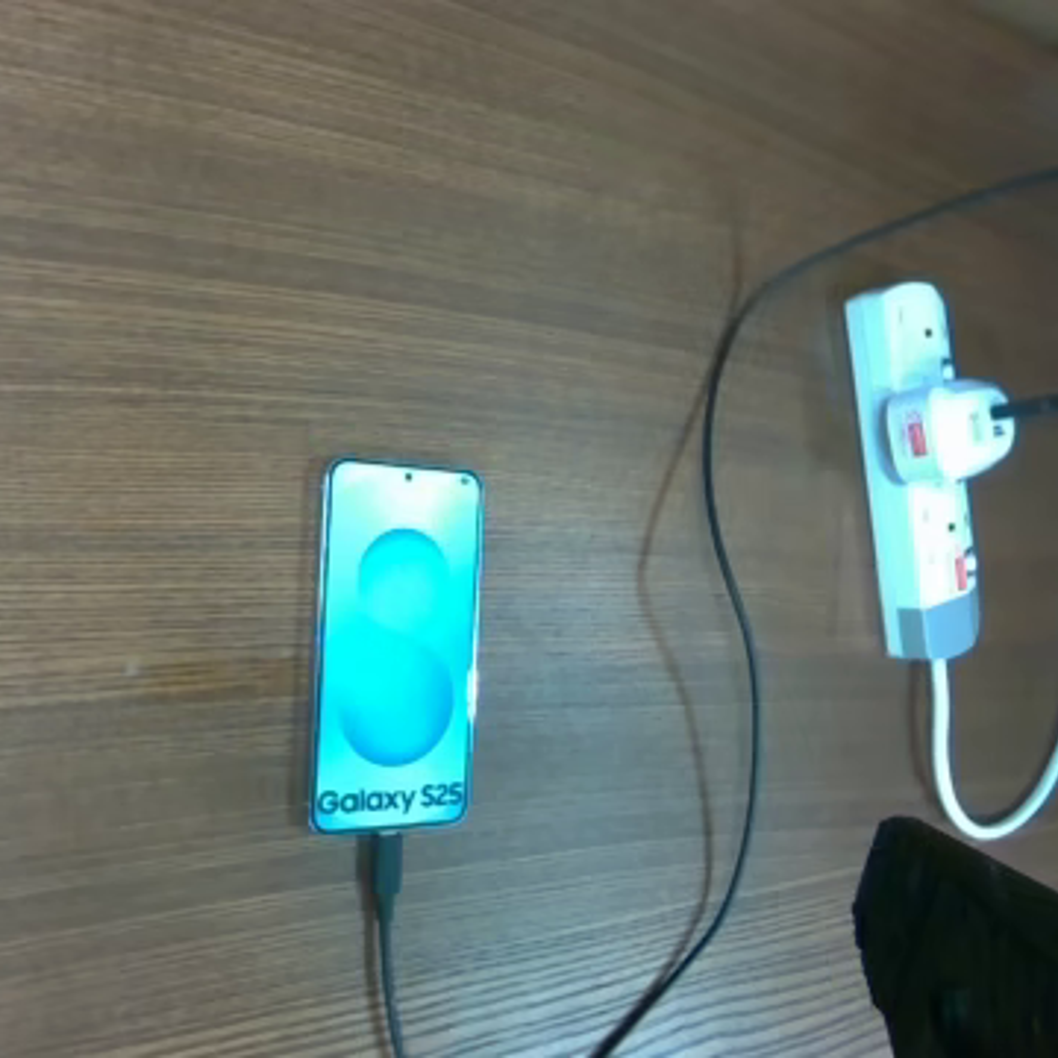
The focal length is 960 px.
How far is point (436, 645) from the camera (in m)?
0.389
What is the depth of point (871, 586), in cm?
53.1
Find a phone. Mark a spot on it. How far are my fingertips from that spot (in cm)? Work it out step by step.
Where the fingertips would meet: pixel (395, 868), depth ≈ 9.5 cm
Phone: pixel (398, 542), depth ≈ 38.2 cm
Forward = object depth − fingertip depth = 38.2 − 9.5 = 28.7 cm
Right of the fingertips ≈ -0.2 cm
Down from the fingertips ≈ -2.9 cm
Straight-line distance = √(forward² + right² + down²) = √(28.7² + (-0.2)² + (-2.9)²) = 28.8 cm
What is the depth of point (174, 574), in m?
0.349
